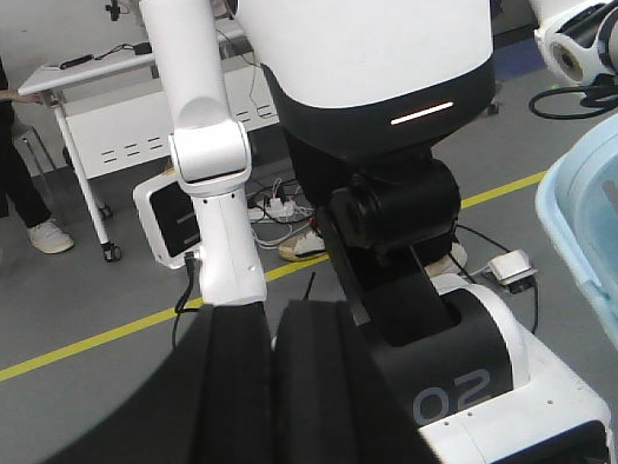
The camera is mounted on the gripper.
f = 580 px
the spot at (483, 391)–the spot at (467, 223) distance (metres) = 1.2
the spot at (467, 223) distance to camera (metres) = 2.1
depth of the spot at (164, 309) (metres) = 2.0
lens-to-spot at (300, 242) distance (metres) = 2.1
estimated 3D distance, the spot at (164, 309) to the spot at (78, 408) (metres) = 0.4
